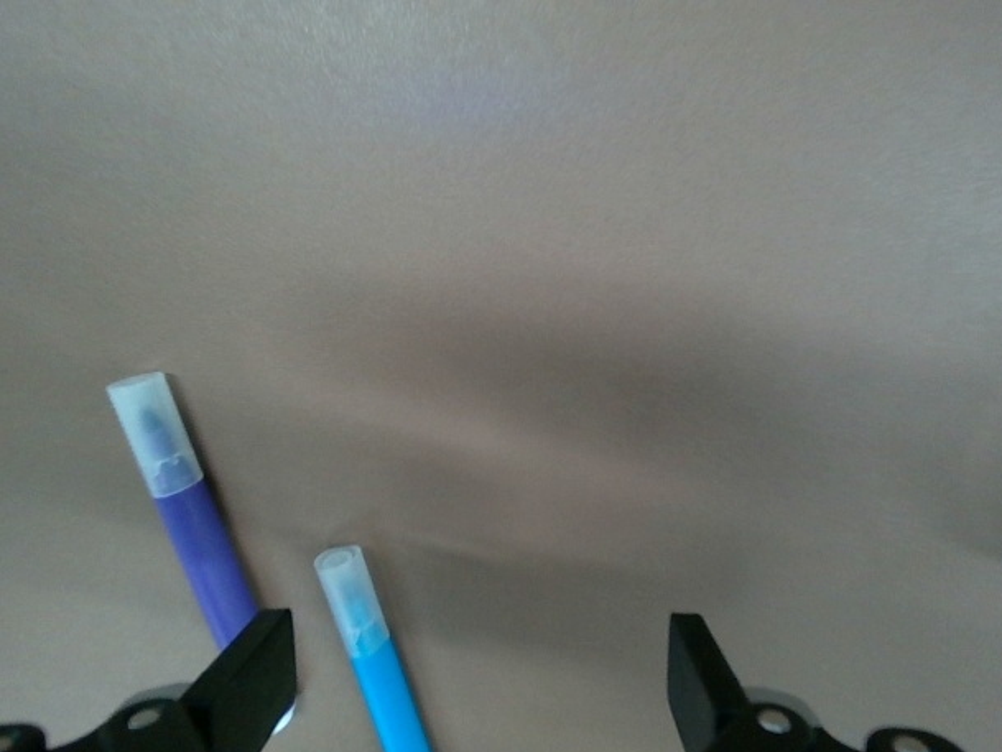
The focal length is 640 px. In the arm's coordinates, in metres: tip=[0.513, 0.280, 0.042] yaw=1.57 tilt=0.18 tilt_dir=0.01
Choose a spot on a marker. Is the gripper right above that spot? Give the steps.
Marker: at (341, 568)
Spot straight below the gripper: (495, 538)
Gap right in the picture ≈ -0.049 m
Gap up in the picture ≈ -0.007 m
Picture right, in the arm's axes = (cos(yaw), sin(yaw)) = (cos(1.57), sin(1.57)) = (0.001, 1.000)
Picture up, in the arm's axes = (-sin(yaw), cos(yaw)) = (-1.000, 0.001)
Move = gap right * picture right + gap up * picture up = -0.049 * (0.001, 1.000) + (-0.007) * (-1.000, 0.001) = (0.007, -0.049) m
Goal = tip + move = (0.513, 0.280) + (0.007, -0.049) = (0.520, 0.231) m
Distance to move = sqrt(0.007^2 + (-0.049)^2) = 0.049 m
Lined up (within 0.02 m)? 0.049 >= 0.02, so no
